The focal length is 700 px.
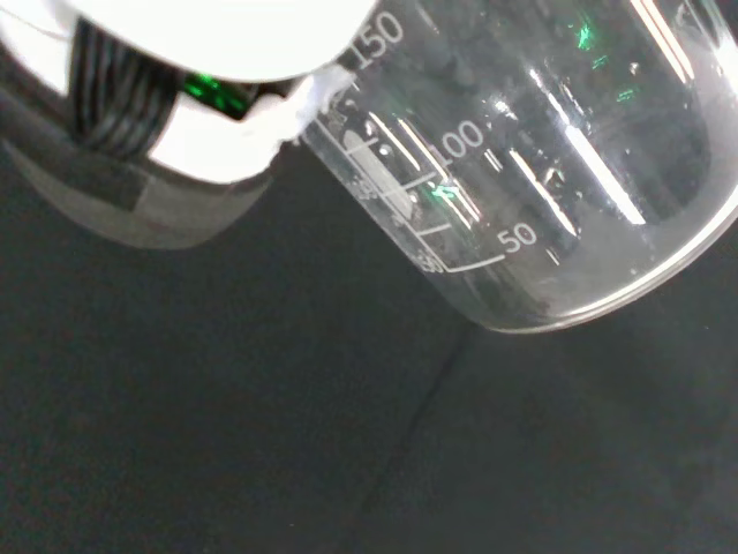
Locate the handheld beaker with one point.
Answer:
(526, 174)

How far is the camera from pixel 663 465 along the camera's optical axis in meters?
0.41

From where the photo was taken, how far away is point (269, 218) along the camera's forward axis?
261 millimetres

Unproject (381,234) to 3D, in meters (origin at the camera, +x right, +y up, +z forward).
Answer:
(0.004, 0.018, 0.289)

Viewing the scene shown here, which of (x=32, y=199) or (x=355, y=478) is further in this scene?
(x=355, y=478)

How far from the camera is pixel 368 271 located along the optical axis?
28.7 cm

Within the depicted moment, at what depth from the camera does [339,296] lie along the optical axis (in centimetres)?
28.0

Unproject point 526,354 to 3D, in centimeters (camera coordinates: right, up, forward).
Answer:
(7.4, -3.7, 34.1)

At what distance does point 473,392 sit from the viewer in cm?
32.4

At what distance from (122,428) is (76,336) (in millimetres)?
35

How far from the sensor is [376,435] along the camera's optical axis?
11.62 inches

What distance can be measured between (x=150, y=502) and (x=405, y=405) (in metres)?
0.11

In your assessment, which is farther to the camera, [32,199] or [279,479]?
[279,479]

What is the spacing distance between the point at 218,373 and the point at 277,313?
3.1 centimetres

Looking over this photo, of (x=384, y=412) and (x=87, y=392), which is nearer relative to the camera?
(x=87, y=392)

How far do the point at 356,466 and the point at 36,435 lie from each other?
0.404ft

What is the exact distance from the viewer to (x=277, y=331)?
0.874 ft

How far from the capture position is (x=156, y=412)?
243 millimetres
